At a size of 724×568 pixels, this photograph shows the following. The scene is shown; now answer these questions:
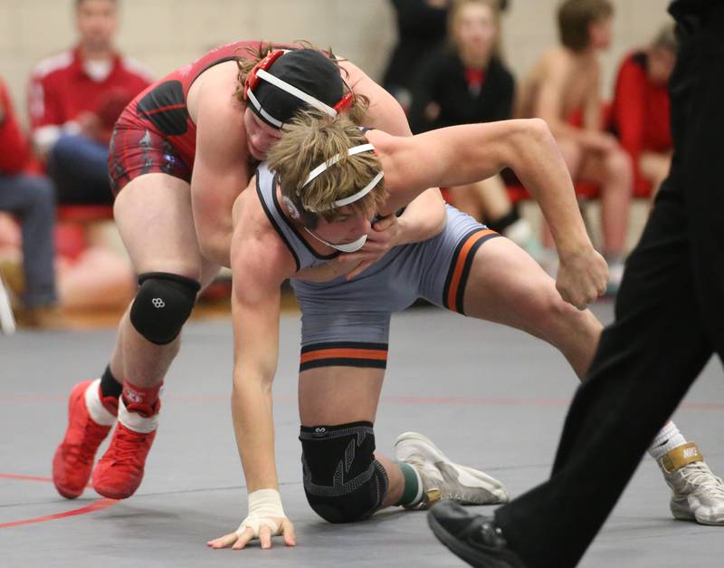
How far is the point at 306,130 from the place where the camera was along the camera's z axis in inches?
211

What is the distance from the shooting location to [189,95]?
6.70 metres

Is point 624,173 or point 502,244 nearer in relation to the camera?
point 502,244

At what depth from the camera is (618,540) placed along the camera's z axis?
5.48 m

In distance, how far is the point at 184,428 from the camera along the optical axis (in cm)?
835

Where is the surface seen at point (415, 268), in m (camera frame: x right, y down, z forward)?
(0.12, -0.03, 6.20)

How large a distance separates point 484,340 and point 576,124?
3316 millimetres

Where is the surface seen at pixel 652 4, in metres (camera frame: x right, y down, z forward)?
(1.95, -1.88, 19.31)

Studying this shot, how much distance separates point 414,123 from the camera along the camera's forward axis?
1527 centimetres

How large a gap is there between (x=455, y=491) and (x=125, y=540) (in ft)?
3.10

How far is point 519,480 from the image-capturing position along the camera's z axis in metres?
6.70

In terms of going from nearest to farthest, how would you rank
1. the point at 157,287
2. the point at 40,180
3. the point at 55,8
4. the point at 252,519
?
the point at 252,519 < the point at 157,287 < the point at 40,180 < the point at 55,8

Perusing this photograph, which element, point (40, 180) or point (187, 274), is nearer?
point (187, 274)

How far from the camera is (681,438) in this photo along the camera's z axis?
6000mm

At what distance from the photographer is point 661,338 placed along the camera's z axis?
4.30 metres

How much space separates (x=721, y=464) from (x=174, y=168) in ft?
4.92

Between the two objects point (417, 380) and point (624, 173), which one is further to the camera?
point (624, 173)

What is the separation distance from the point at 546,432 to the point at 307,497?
212 cm

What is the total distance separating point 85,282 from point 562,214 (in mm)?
10234

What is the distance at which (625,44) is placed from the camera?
63.4 ft

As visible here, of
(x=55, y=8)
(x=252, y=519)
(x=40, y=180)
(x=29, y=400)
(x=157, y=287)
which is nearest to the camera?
(x=252, y=519)

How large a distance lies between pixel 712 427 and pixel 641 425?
3.82 metres

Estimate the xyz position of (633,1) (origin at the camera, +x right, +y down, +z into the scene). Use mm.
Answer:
(1820, -1896, 19281)
